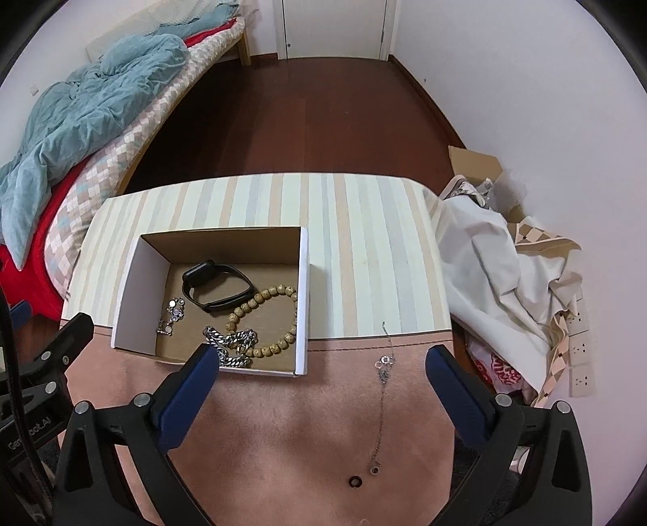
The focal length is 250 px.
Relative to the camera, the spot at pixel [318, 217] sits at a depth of 0.297 metres.
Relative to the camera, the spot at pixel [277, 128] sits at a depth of 1.040 metres.
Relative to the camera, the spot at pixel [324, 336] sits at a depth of 0.243 metres.
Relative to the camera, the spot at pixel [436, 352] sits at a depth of 0.095 metres.
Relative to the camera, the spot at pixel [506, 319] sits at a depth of 0.502 metres.
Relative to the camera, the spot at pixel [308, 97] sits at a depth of 1.175 metres.
